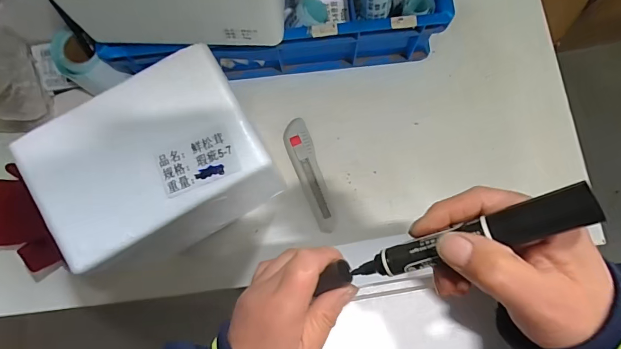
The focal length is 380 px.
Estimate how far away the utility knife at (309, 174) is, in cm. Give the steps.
Edge pixels: (291, 121), (328, 232)
Real size across the line of sight: about 16.2 cm
Size in the image = sqrt((328 - 291)^2 + (232 - 121)^2) = 117 px
Distance = focal length * real size / size in the image = 380 * 16.2 / 117 = 52.6 cm
